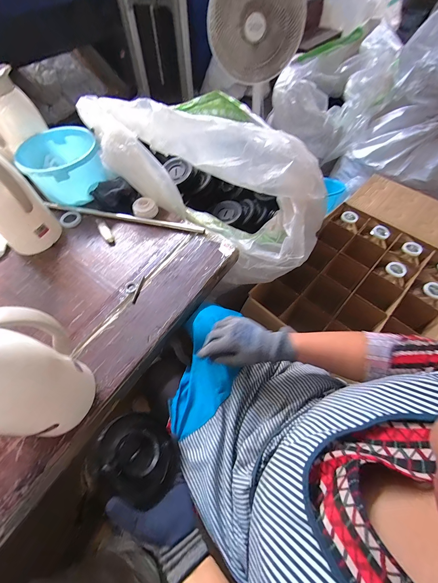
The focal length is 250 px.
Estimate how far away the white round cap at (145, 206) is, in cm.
70.0
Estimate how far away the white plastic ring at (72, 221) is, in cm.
71.3
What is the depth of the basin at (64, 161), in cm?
74.1
